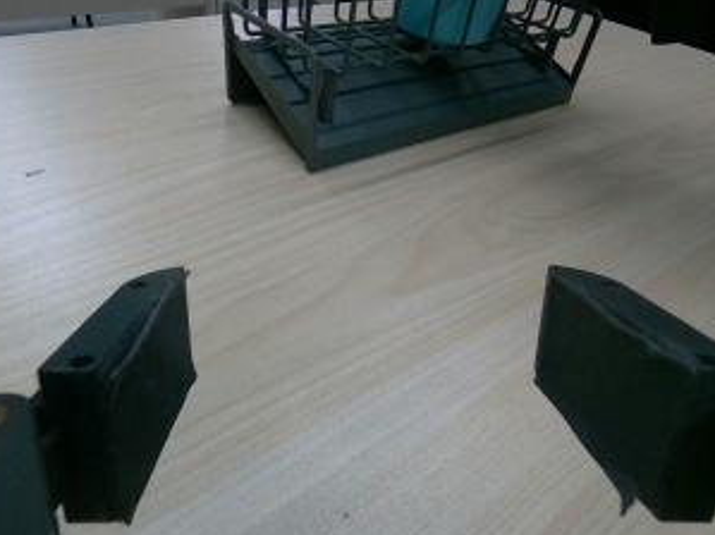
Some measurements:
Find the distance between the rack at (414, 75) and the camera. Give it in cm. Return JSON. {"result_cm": 32.3}
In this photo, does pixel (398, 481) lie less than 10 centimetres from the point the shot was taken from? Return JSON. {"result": false}
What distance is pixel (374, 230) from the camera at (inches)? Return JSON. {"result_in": 9.5}
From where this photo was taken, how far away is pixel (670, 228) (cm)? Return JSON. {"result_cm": 28.0}
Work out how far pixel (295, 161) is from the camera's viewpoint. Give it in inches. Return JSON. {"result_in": 11.0}
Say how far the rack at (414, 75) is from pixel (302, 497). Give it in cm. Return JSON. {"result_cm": 26.2}
